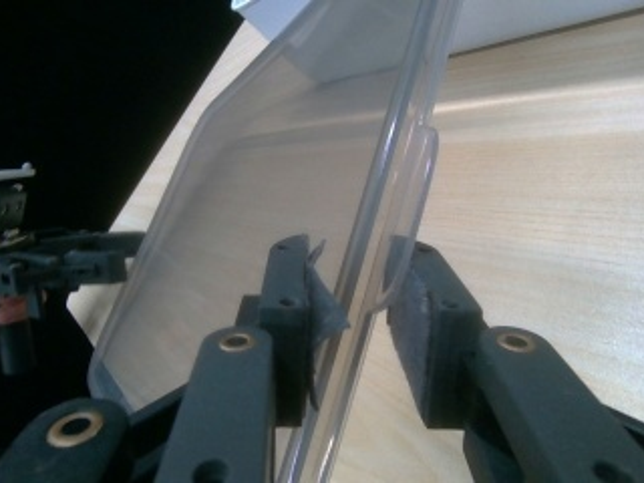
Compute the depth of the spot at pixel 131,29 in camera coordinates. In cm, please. 62.6 cm.
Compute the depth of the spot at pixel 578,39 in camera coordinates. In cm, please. 17.8 cm.
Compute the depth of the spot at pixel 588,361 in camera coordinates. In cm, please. 12.3 cm.
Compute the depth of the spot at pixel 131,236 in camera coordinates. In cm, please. 38.7 cm.
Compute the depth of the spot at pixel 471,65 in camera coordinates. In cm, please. 21.5 cm.
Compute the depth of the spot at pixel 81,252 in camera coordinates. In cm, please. 31.1 cm.
